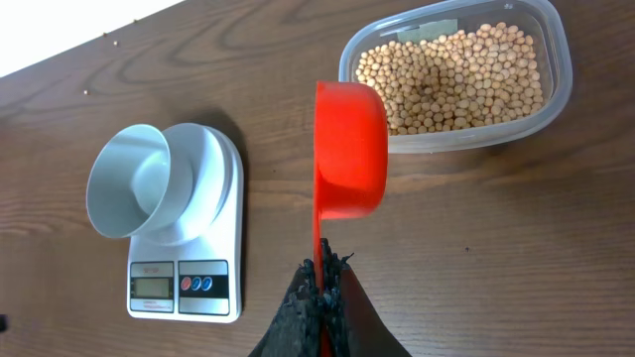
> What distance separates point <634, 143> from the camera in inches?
9.6
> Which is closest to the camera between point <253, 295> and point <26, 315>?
point <253, 295>
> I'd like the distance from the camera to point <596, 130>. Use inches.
10.0
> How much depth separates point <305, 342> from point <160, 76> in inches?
16.4
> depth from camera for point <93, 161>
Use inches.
19.2
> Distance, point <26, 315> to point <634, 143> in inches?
28.6
